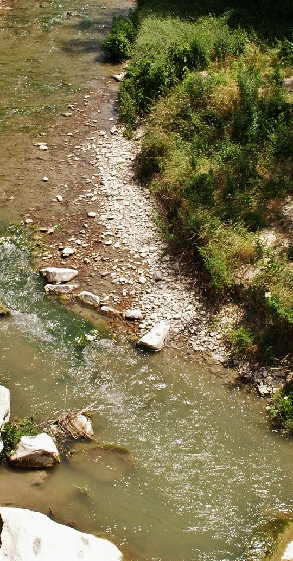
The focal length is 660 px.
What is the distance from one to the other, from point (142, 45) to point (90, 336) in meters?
9.98

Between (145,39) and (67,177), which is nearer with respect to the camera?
(67,177)

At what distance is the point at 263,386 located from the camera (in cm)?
1059

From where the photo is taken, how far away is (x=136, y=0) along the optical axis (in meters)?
22.7

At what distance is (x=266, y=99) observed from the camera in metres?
14.4

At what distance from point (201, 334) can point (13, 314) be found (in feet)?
10.6

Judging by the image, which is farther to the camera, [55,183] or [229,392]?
[55,183]

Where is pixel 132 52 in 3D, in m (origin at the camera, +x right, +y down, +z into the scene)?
(-0.39, -6.54, 18.42)

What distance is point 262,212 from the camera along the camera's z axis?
12500 mm

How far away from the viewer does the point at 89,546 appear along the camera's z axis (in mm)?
8214

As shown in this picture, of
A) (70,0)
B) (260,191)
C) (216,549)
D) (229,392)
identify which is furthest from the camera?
(70,0)

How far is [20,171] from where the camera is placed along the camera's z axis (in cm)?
1469

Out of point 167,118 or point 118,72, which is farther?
point 118,72

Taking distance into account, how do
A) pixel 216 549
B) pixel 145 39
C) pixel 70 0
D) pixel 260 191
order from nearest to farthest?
1. pixel 216 549
2. pixel 260 191
3. pixel 145 39
4. pixel 70 0

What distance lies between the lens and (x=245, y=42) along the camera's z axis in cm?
1646

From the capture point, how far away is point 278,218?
12479mm

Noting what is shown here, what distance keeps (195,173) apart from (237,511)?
22.1 ft

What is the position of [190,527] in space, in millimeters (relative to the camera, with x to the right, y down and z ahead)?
(542, 3106, 8807)

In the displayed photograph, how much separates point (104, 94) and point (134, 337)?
886 cm

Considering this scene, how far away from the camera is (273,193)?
41.9ft

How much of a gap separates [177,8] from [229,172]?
29.3ft

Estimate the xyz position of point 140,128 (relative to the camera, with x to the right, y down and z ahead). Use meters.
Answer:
(-0.15, -3.74, 16.00)

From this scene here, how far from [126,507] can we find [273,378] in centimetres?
316
